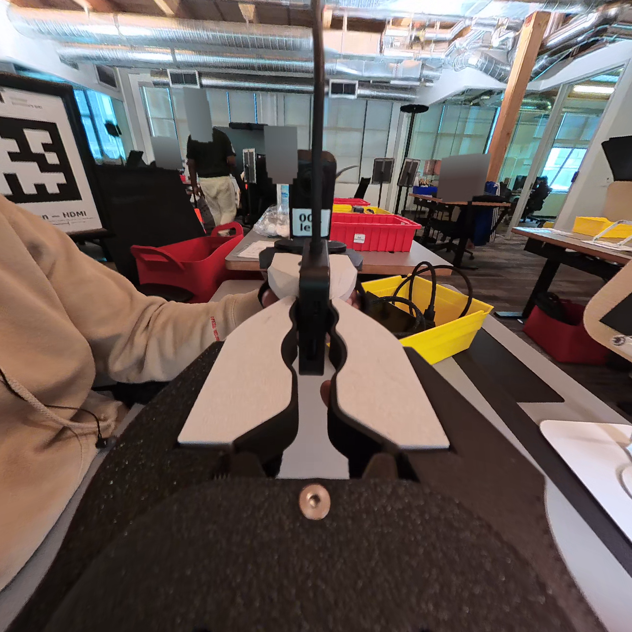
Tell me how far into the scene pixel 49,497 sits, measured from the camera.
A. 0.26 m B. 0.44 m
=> A
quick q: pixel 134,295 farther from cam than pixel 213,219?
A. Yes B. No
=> B
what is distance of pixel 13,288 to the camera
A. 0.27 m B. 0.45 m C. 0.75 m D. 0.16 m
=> A
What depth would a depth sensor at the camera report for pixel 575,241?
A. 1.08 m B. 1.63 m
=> B
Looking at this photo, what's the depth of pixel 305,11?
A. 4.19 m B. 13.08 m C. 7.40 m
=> A
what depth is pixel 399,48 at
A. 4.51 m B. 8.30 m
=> A
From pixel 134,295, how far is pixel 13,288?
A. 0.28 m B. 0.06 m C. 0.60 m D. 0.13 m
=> D
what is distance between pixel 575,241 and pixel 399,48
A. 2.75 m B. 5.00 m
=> B
